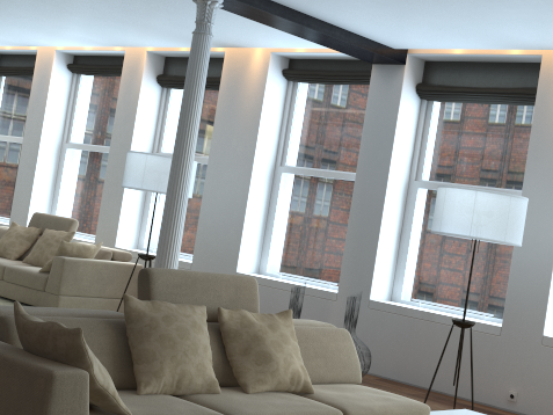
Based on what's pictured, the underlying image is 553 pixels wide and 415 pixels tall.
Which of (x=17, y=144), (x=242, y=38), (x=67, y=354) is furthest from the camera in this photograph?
(x=17, y=144)

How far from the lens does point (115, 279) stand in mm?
10793

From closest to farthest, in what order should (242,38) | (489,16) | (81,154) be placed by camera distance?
(489,16)
(242,38)
(81,154)

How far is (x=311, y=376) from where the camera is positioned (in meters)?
5.79

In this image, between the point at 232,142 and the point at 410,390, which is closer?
the point at 410,390

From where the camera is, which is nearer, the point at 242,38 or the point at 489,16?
the point at 489,16

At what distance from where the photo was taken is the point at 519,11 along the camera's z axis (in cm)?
715

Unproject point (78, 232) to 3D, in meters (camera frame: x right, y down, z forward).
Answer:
(-2.48, 0.31, 13.17)

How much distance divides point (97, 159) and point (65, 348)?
9.26 metres

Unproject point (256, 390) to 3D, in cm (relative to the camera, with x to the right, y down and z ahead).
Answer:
(-10, 92, 521)

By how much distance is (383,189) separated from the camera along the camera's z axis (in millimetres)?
9556

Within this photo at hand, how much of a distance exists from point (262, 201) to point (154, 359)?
616cm

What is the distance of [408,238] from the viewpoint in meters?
9.70

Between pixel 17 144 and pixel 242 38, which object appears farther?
pixel 17 144

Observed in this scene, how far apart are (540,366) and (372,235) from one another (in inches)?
82.9

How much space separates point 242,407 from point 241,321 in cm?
67

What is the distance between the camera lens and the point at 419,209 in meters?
9.66

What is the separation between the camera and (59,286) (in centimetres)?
1034

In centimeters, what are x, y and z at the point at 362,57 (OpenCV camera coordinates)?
(80, -140, 954)

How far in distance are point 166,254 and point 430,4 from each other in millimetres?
2726

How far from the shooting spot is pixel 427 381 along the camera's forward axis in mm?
8977

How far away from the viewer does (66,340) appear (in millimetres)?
4053

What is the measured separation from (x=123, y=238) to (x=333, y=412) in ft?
24.3
